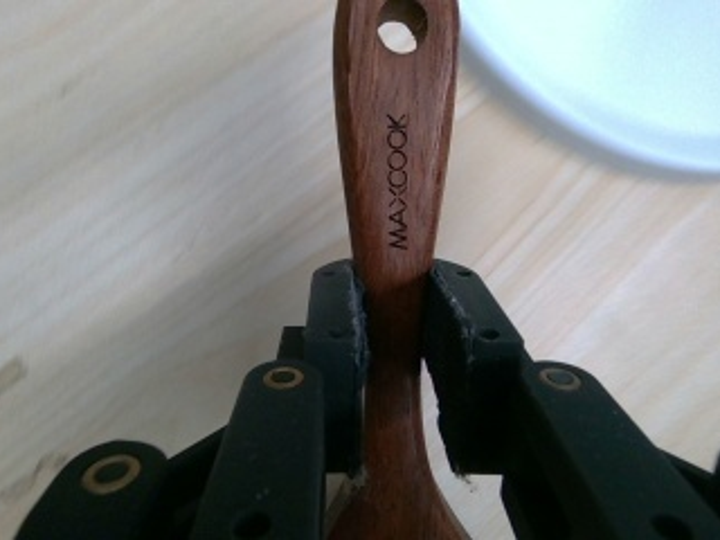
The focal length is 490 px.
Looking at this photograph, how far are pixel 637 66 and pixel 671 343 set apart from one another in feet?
0.304

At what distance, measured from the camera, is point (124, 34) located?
5.62 inches

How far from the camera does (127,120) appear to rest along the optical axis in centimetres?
14.0

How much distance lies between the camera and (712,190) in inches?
6.79

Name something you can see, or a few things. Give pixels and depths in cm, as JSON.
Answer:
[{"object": "spoon", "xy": [394, 212], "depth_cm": 8.8}]

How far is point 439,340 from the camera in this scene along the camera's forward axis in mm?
88

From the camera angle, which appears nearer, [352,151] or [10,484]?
[352,151]

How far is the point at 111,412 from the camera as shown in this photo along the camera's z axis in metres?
0.130

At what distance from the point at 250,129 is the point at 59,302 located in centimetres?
7.3

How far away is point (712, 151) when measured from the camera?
0.534 feet

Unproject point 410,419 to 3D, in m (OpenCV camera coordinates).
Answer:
(0.010, 0.029, 0.094)

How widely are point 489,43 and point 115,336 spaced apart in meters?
0.142

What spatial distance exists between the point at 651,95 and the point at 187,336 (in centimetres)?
16.6

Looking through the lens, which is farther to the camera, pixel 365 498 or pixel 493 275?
pixel 493 275

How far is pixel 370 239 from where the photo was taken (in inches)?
3.51

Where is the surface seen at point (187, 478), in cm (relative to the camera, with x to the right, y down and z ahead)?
(-2.2, 2.7, 6.2)

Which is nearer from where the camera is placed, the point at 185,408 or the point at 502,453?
the point at 502,453

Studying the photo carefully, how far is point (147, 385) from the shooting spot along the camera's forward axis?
0.132 m
